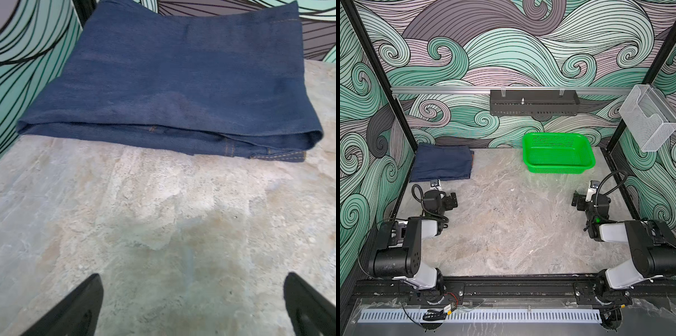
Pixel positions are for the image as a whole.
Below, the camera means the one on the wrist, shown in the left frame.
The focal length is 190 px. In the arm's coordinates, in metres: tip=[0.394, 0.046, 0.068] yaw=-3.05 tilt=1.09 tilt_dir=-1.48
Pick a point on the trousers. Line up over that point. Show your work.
Trousers: at (175, 81)
Going straight down, the gripper lands at: (190, 294)
Gap right in the picture ≈ -0.021 m
Gap up in the picture ≈ 0.229 m
Picture right, in the arm's axes = (cos(yaw), sin(yaw)) = (cos(-3.05), sin(-3.05)) = (-0.996, -0.091)
Picture up, in the arm's axes = (-sin(yaw), cos(yaw)) = (0.091, -0.996)
Move = gap right * picture right + gap up * picture up = -0.021 * (-0.996, -0.091) + 0.229 * (0.091, -0.996) = (0.042, -0.226) m
Target = tip + move = (0.394, 0.046) + (0.042, -0.226) = (0.436, -0.180) m
Distance to move = sqrt(0.042^2 + (-0.226)^2) = 0.230 m
Lined up to begin with (within 0.02 m)? 0.230 >= 0.02, so no
